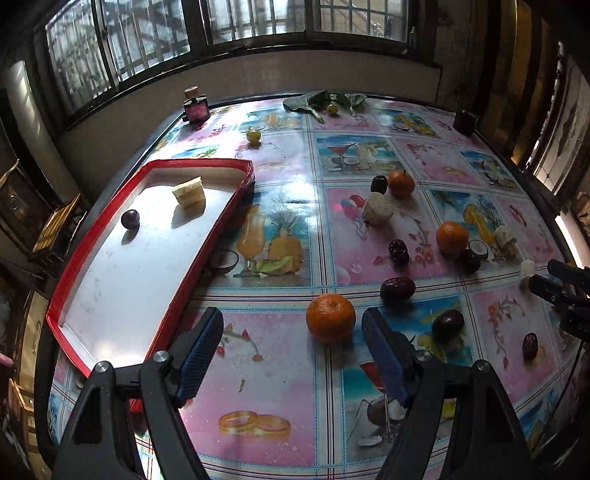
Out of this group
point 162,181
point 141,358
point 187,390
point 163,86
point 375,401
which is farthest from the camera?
point 163,86

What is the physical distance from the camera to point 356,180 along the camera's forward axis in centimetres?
26.5

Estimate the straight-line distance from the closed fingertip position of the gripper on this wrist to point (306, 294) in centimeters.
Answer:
5.7

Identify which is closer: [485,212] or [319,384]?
[319,384]

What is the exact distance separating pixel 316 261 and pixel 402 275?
0.264 feet

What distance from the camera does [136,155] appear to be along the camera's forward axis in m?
0.38

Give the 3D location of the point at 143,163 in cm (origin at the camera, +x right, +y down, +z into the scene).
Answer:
(-29.6, -17.1, 35.7)

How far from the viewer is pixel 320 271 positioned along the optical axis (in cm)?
19.7

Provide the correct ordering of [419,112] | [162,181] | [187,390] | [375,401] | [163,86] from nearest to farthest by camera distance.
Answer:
[187,390]
[375,401]
[162,181]
[419,112]
[163,86]

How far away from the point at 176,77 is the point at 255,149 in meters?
1.06

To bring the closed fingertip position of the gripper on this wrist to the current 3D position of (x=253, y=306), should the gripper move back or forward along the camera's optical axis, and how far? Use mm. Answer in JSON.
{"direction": "forward", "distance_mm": 52}

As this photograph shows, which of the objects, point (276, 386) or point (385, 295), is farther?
point (385, 295)

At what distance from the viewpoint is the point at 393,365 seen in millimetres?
73

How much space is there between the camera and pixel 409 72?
849 mm

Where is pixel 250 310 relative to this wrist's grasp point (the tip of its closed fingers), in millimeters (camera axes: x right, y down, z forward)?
(-34, 15, 50)

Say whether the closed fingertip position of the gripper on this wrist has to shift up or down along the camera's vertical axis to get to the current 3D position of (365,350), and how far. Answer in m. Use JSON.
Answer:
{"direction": "down", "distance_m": 0.042}

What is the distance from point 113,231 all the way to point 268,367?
10.99 inches

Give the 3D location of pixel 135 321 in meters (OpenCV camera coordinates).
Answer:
(-0.153, 0.069, 0.174)

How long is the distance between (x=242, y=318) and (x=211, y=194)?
0.541ft

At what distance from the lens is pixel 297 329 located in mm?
169

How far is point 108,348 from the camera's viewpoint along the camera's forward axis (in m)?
0.15

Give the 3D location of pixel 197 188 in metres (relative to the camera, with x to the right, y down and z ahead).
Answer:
(-0.110, -0.070, 0.239)

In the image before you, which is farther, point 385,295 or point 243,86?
point 243,86

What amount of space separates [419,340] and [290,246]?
14.4cm

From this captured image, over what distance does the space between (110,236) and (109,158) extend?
58.03 inches

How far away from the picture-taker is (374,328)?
95 millimetres

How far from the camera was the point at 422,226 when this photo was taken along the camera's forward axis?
0.719 feet
